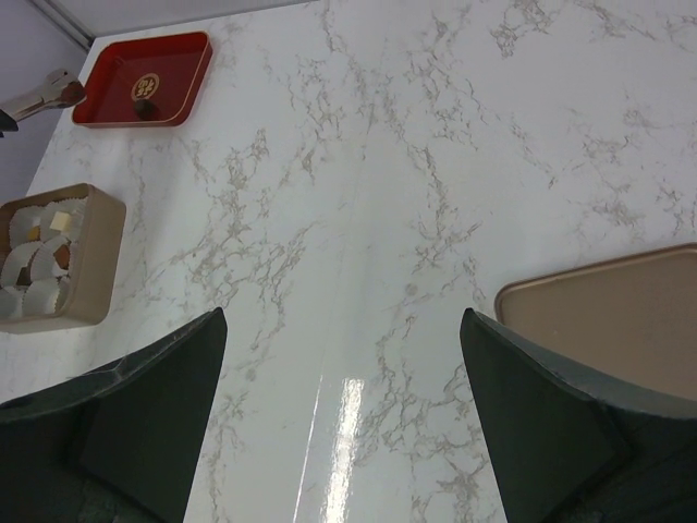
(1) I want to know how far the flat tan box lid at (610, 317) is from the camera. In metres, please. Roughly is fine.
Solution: About 0.36 metres.
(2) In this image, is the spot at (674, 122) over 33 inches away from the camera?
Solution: No.
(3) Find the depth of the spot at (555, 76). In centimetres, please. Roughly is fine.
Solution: About 45 centimetres.
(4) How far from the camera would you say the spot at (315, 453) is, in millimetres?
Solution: About 407 millimetres.
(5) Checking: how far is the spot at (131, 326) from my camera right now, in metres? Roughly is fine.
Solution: About 0.53 metres.
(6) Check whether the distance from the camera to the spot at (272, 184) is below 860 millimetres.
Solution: Yes.
